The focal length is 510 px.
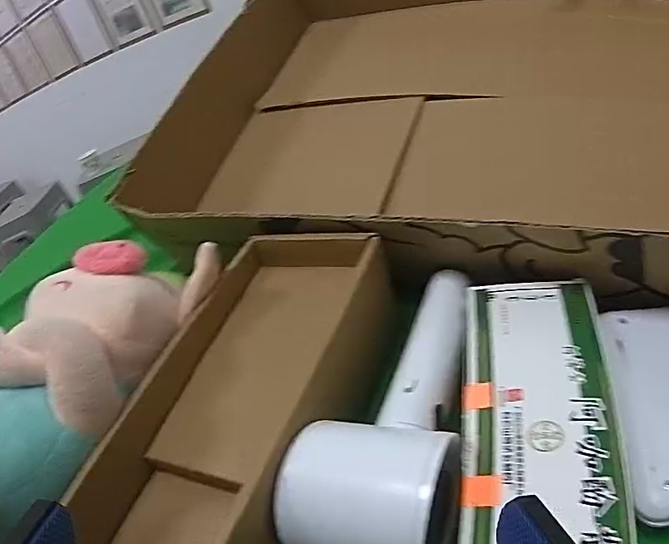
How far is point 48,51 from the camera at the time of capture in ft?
6.503

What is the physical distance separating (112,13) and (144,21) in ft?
0.572

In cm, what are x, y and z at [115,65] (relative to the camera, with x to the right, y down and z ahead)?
(-88.6, -90.3, 189.4)

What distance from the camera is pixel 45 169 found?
257.3cm

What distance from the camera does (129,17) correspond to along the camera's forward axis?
5.582ft

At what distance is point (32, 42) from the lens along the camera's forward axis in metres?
1.987

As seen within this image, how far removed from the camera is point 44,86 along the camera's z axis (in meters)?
2.147

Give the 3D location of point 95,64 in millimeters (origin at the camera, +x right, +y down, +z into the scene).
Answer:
(-1000, -944, 1930)

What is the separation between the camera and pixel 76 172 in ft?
8.057

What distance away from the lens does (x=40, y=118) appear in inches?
91.49

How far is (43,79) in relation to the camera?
2.122 metres

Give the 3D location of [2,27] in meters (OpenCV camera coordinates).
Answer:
(-1.618, -1.333, 1.994)

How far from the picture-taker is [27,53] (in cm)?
204.3
